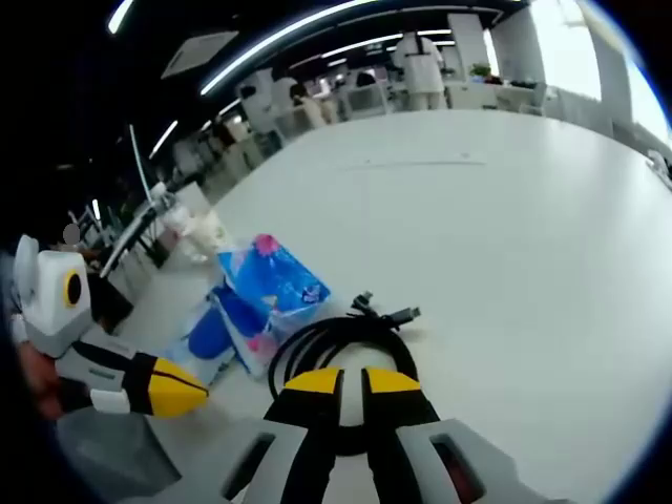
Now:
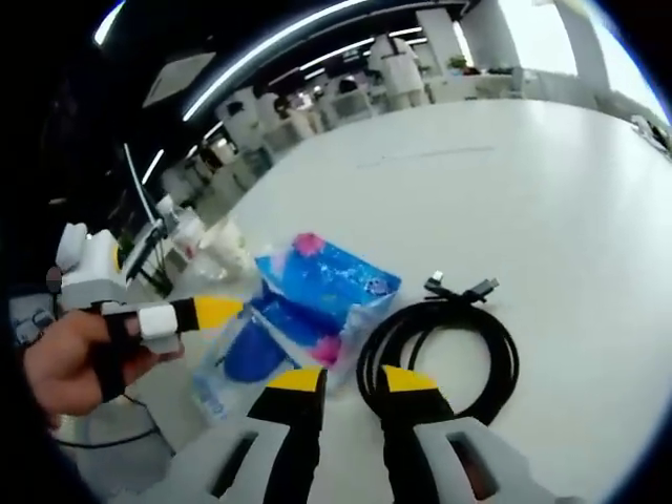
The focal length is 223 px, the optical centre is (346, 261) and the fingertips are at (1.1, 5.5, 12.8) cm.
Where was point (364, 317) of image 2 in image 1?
[285, 322]
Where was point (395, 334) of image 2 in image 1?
[316, 342]
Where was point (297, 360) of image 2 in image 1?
[238, 348]
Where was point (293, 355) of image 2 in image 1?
[237, 343]
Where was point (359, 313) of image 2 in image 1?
[279, 318]
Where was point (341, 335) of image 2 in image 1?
[263, 334]
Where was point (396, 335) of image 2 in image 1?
[317, 343]
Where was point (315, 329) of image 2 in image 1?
[255, 323]
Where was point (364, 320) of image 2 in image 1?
[285, 324]
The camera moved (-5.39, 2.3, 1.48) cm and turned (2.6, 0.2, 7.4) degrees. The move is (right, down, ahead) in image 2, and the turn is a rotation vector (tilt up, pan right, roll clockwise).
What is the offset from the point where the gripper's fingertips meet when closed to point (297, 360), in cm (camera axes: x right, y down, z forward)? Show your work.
Same point in image 1: (238, 348)
Lens distortion: too large to triangulate
Estimated depth ≈ 16.9 cm
Right of the camera ≈ -4.0 cm
Down from the camera ≈ 8.2 cm
From the fingertips = (right, down, depth) - fingertips = (-4.0, 8.2, 16.9) - (1.1, 5.5, 12.8) = (-5.1, 2.7, 4.1) cm
Between the fingers? no
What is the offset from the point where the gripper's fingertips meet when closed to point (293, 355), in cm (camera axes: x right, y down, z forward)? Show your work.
Same point in image 1: (237, 343)
Lens distortion: too large to triangulate
Estimated depth ≈ 17.3 cm
Right of the camera ≈ -4.5 cm
Down from the camera ≈ 7.9 cm
From the fingertips = (right, down, depth) - fingertips = (-4.5, 7.9, 17.3) - (1.1, 5.5, 12.8) = (-5.6, 2.4, 4.5) cm
Between the fingers? no
